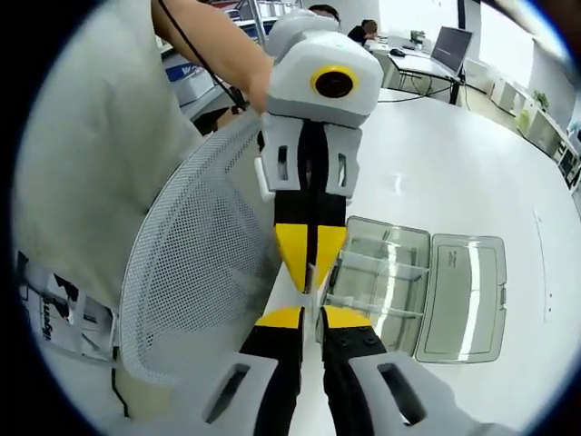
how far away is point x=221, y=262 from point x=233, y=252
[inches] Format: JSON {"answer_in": 0.9}
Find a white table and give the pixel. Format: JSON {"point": [437, 182]}
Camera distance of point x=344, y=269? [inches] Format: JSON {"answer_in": 10.2}
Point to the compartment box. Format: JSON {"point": [413, 287]}
